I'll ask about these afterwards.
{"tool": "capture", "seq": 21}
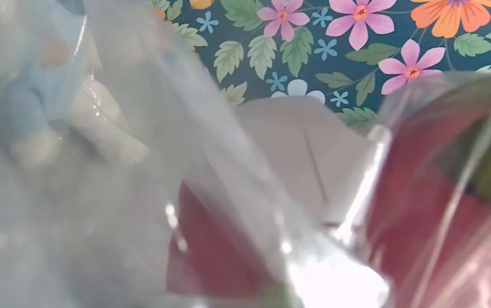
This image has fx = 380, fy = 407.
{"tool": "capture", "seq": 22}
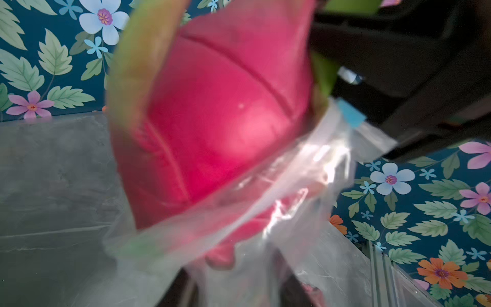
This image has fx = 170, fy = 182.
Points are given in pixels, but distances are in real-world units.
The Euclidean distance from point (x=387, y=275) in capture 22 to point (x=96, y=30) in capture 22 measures 35 inches.
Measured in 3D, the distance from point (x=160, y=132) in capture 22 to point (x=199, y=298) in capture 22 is 3 inches.
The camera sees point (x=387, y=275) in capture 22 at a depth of 18 inches.
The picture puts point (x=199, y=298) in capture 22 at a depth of 3 inches.
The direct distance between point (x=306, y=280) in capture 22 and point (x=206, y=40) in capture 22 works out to 17 inches.
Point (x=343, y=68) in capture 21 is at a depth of 26 inches.
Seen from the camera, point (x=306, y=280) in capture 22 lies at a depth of 14 inches.
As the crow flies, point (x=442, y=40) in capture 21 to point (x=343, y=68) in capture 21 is 6 inches.
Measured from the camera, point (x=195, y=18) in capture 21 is 24 inches away.
